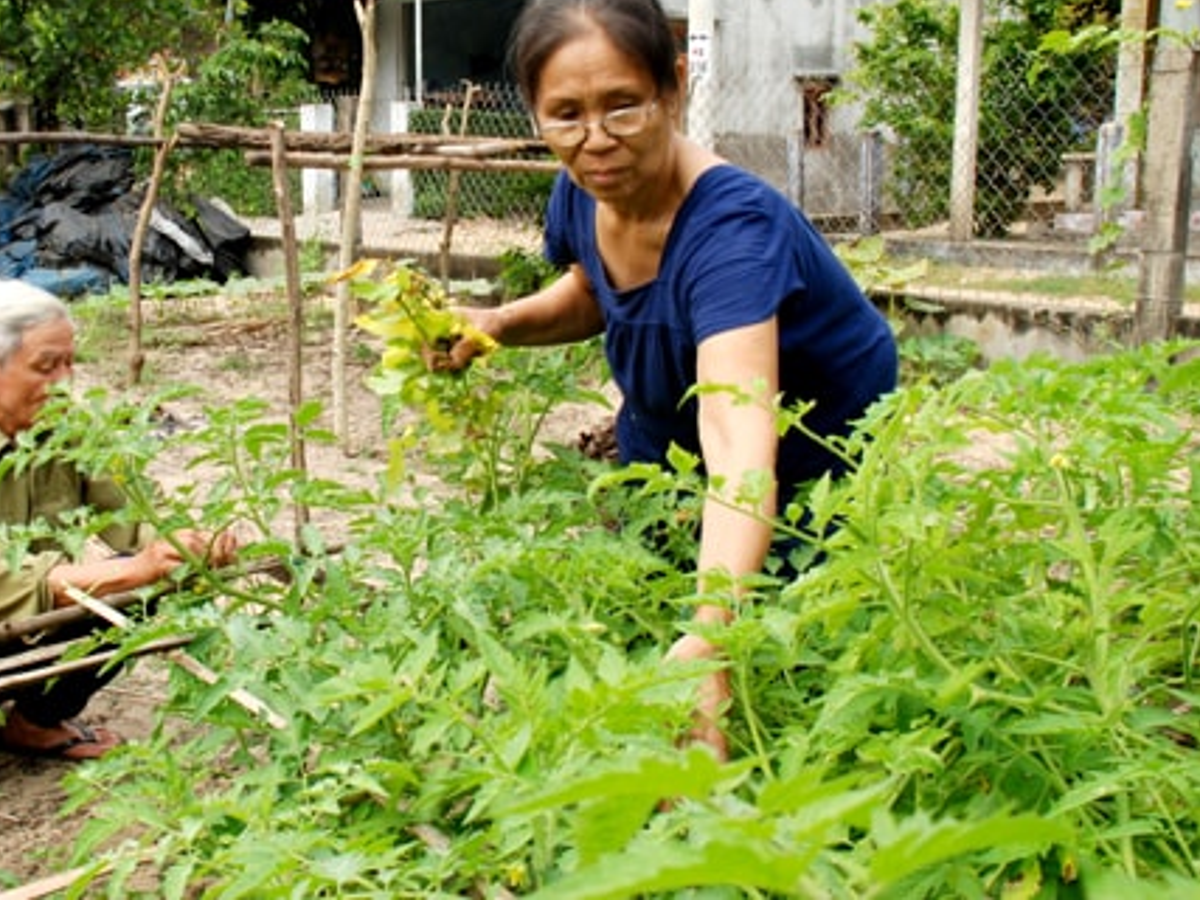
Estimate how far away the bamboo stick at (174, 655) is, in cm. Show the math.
Opposite edges: (68, 586), (287, 726)
True size ≈ 32.5 cm
Apparent size = sqrt((287 - 68)^2 + (726 - 586)^2) = 260 px
Focal length ≈ 1400 px
Distance = focal length * true size / apparent size = 1400 * 32.5 / 260 = 175.0 cm
